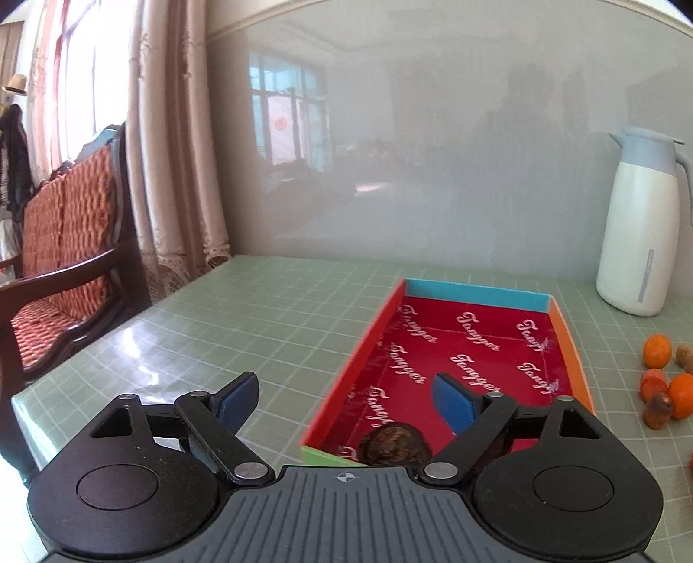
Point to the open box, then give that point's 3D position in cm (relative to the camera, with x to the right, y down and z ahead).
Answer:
(568,347), at (17.7, 3.9, 21.2)

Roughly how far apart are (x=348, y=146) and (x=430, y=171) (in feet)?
0.486

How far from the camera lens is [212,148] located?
0.572 m

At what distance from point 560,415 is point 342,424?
0.150m

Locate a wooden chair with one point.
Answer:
[64,269]

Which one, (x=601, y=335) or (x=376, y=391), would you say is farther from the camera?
(x=601, y=335)

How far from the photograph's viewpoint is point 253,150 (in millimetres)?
591

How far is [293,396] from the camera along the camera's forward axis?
26.4 centimetres

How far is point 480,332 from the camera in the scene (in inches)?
12.80

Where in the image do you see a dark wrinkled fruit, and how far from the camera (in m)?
(395,445), 0.177 m

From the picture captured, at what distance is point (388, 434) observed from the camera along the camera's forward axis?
186 mm

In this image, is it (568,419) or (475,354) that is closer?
(568,419)

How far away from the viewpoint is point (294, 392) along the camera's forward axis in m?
0.270

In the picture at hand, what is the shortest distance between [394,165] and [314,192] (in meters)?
0.159

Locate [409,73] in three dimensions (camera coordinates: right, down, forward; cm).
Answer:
(10.4, -36.7, 42.7)

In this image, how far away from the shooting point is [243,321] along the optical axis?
38.6 cm

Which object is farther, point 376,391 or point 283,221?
point 283,221

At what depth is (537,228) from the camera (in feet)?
1.466

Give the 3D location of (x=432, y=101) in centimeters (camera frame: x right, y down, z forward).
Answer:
(13.8, -31.4, 43.5)

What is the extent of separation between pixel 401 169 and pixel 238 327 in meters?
0.357
